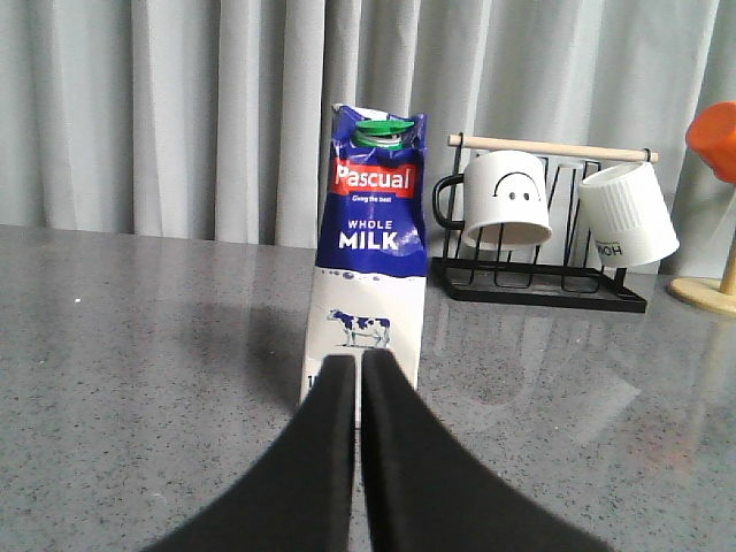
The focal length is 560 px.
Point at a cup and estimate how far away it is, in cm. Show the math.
Position in the image: (622, 201)
Endpoints: (610, 168), (643, 264)
Apparent size = √((643 − 610)² + (264 − 168)²) = 102 px
True size ≈ 11.3 cm
Distance = focal length × true size ÷ apparent size = 560 × 11.3 ÷ 102 = 62.0 cm
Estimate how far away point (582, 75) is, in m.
0.768
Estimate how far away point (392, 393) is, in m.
0.098
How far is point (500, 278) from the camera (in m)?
0.722
